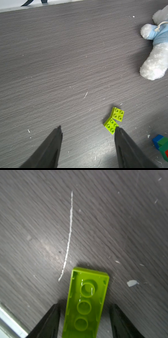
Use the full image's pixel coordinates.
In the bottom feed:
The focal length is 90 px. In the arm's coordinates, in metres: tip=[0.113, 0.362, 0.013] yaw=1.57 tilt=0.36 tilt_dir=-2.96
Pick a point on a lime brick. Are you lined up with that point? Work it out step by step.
Lime brick: pixel (88, 290)
Going straight down, the gripper lands at: (87, 308)
Gap right in the picture ≈ 0.001 m
Gap up in the picture ≈ 0.022 m
Picture right, in the arm's axes = (cos(yaw), sin(yaw)) = (cos(1.57), sin(1.57)) = (0.001, 1.000)
Picture up, in the arm's axes = (-sin(yaw), cos(yaw)) = (-1.000, 0.001)
Move = gap right × picture right + gap up × picture up = 0.001 × (0.001, 1.000) + 0.022 × (-1.000, 0.001) = (-0.022, 0.001) m
Target = tip + move = (0.113, 0.362) + (-0.022, 0.001) = (0.091, 0.363) m
Distance to move = √((-0.022)² + 0.001²) = 0.022 m
Lined up (within 0.02 m)? 0.022 ≥ 0.02, so no
